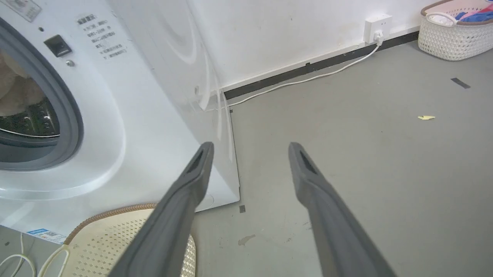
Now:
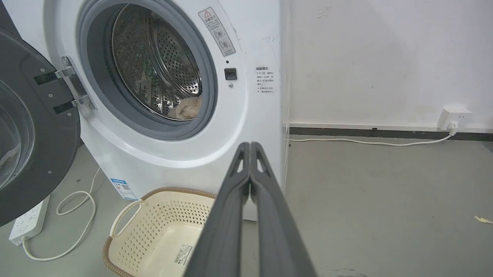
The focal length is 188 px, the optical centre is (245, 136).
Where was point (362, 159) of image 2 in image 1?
[304, 99]
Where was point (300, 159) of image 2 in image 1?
[245, 122]
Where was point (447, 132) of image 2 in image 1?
[375, 44]
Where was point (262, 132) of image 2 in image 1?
[150, 112]
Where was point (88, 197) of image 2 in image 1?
[22, 259]
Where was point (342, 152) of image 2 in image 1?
[284, 99]
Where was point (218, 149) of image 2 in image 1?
[118, 153]
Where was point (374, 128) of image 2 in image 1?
[307, 63]
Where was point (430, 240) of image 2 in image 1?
[384, 155]
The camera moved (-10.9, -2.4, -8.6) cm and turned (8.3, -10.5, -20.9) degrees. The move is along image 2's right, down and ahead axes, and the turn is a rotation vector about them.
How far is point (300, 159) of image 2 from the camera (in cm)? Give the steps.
Match in image 1: (245, 122)
Lens distortion: small
Corrected for the turn = (245, 122) rotated by (-8.3, 10.5, 20.9) degrees = (279, 156)
Parallax in x = 279 − 300 = -21 px
Pixels from centre = 279 − 245 = 34 px
Depth = (focal length × move right − pixels from centre × move ahead) ÷ parallax = (188 × (-10.9) − 34 × (-8.6)) ÷ (-21) = (-2049.2 − (-292.4)) ÷ (-21) = -1756.8 ÷ (-21) = 83.7 cm
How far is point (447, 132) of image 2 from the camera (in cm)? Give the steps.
Match in image 1: (375, 44)
Lens distortion: too large to triangulate
Estimated depth ≈ 78.2 cm
